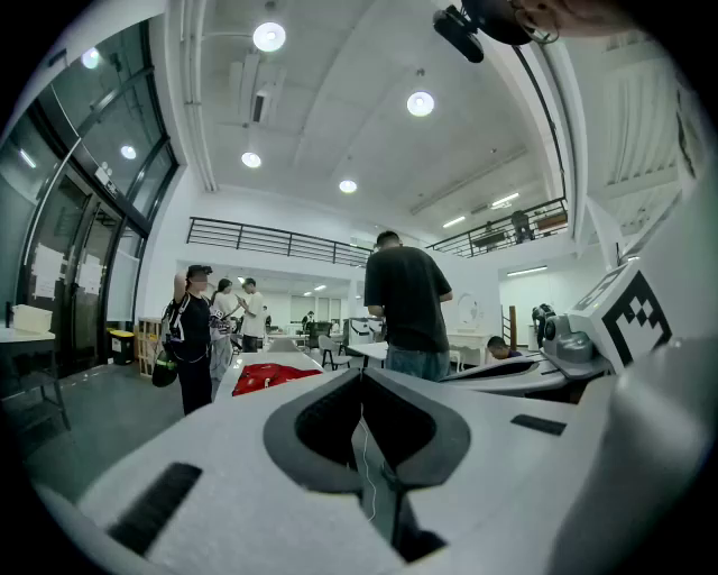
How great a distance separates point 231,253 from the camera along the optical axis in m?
3.97

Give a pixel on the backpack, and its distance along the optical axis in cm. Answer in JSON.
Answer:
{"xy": [266, 376], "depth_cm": 63.9}

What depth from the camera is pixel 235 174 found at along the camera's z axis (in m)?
3.84

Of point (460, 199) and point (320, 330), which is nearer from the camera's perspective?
point (320, 330)

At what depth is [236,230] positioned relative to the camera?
409.4 cm

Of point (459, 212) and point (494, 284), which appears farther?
point (459, 212)

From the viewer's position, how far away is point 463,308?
3201 millimetres

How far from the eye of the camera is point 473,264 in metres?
3.19

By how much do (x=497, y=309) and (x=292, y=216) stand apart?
20.024 ft

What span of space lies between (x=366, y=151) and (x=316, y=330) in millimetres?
5214

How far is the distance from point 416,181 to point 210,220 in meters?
6.84

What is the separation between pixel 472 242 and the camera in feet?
15.81

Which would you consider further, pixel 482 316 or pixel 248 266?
pixel 248 266

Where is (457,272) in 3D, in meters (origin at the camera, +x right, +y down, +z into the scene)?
(2.145, -0.324, 3.451)

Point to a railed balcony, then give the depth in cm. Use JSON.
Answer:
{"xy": [268, 238], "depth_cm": 467.5}

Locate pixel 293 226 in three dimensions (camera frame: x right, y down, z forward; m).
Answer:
(-2.173, -1.975, 5.127)

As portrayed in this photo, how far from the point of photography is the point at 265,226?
15.257 feet

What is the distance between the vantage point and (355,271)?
583.2 cm

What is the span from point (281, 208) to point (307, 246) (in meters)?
1.59
